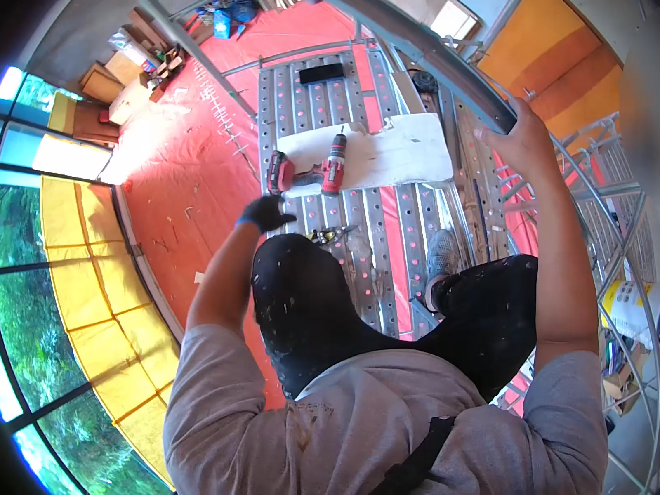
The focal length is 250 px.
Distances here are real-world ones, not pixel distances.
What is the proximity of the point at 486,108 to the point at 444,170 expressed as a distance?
1.448 ft

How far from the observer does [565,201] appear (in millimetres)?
202

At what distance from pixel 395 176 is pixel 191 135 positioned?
3.437 meters

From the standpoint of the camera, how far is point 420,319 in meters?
0.752

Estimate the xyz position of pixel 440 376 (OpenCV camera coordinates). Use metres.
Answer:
(0.143, 0.172, 0.280)

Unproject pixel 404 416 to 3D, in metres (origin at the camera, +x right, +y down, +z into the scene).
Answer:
(0.072, 0.172, 0.207)

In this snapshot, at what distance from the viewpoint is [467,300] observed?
42.0 cm

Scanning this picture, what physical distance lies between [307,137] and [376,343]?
0.649m

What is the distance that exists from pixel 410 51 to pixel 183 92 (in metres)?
4.208

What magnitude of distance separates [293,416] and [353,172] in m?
0.673

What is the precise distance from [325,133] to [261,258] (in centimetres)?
53.6

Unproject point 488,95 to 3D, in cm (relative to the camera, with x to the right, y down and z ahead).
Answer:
(21.2, -21.2, 25.1)

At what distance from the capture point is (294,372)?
380 millimetres

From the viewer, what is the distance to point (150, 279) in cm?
300.7

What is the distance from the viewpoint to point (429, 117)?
68.0 centimetres

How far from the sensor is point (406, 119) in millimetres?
697

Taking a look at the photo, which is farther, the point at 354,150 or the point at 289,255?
the point at 354,150

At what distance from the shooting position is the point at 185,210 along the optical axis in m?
3.070

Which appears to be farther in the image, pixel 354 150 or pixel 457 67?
pixel 354 150

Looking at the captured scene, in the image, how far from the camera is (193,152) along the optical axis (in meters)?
2.936
